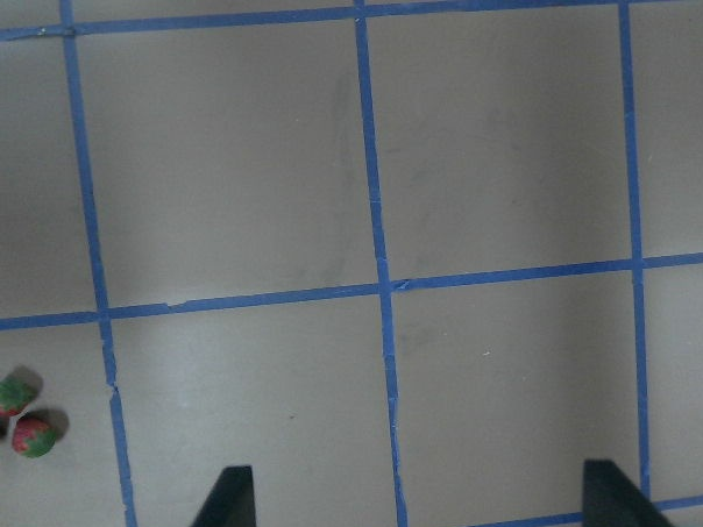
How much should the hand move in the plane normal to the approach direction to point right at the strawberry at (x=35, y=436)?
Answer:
Aligning the claw with the strawberry at (x=35, y=436) in the gripper's frame takes 0.295 m left and 0.100 m down.
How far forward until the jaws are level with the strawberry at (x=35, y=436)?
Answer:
Depth-wise, along the approach, the strawberry at (x=35, y=436) lies in front of the fingers by 0.272 m.
